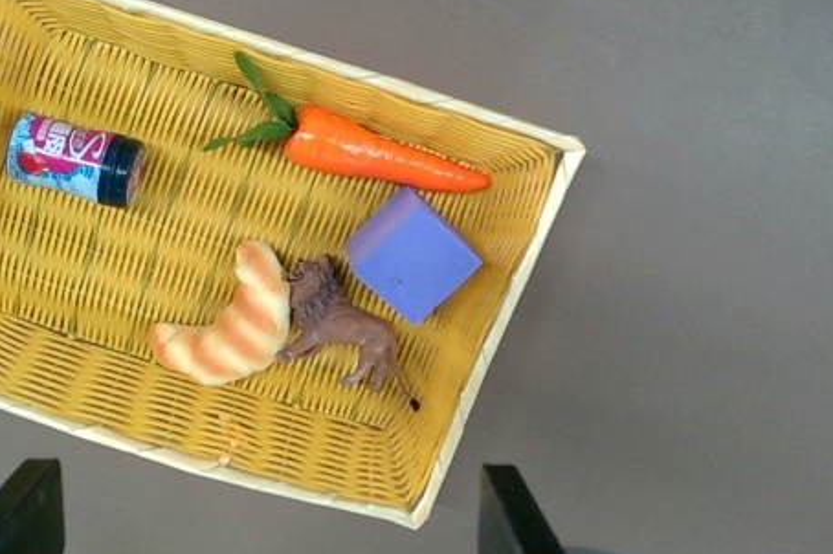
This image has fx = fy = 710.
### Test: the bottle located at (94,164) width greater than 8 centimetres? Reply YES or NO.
NO

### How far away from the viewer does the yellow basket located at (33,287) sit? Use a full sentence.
The depth at the yellow basket located at (33,287) is 52.2 centimetres.

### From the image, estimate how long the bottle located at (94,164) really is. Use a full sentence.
The longest measurement of the bottle located at (94,164) is around 8.3 centimetres.

